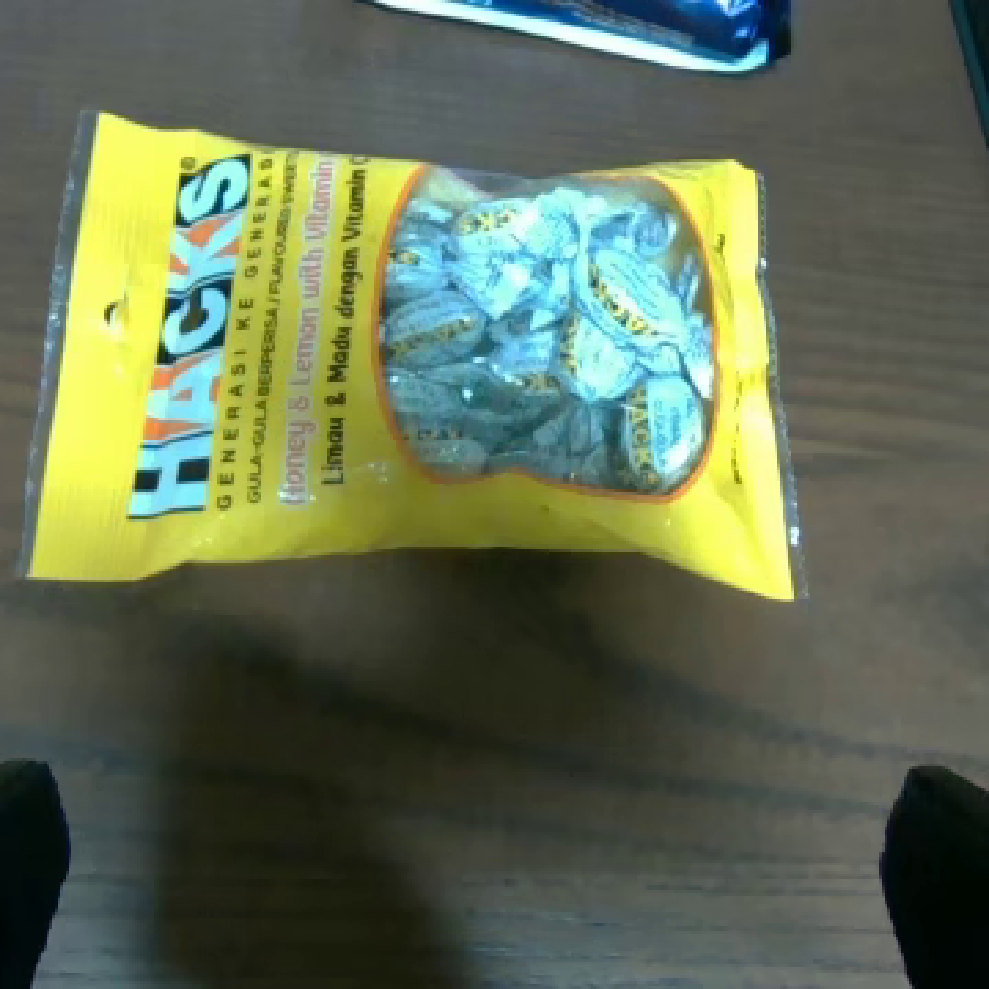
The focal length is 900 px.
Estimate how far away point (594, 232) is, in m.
0.198
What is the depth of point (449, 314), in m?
0.190
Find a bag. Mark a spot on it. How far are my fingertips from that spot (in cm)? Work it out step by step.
Where the fingertips would meet: at (459, 811), depth ~ 9.5 cm
Bag: at (391, 355), depth ~ 18.6 cm
Forward = object depth - fingertip depth = 18.6 - 9.5 = 9.1 cm
Right of the fingertips ~ -1.5 cm
Down from the fingertips ~ -6.3 cm
Total distance = sqrt(forward**2 + right**2 + down**2) = sqrt(9.1**2 + (-1.5)**2 + (-6.3)**2) = 11.2 cm
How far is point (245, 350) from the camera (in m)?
0.191
